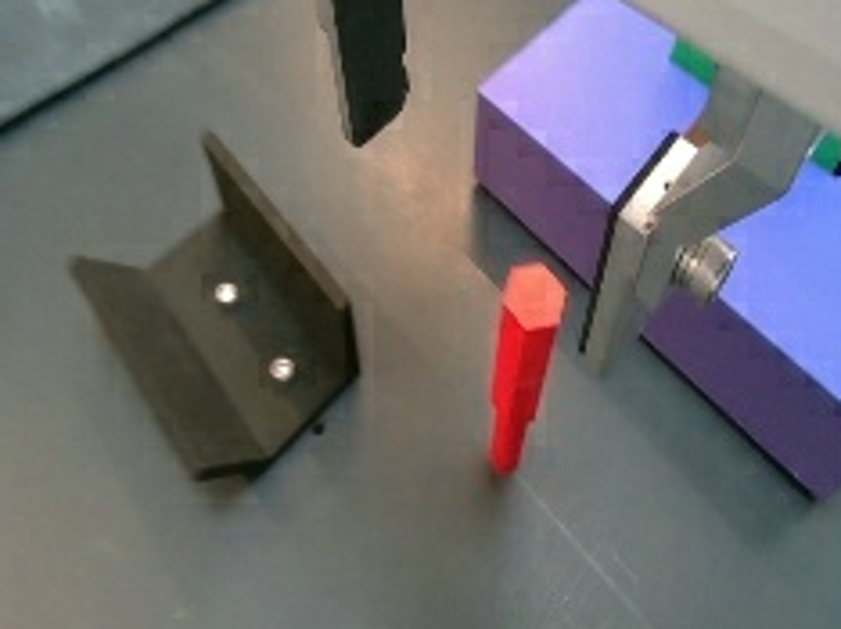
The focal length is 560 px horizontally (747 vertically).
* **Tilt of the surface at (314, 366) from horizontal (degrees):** 3
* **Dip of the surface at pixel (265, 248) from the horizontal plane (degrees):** 85
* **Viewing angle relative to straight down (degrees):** 36
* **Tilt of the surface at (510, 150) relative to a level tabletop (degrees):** 90
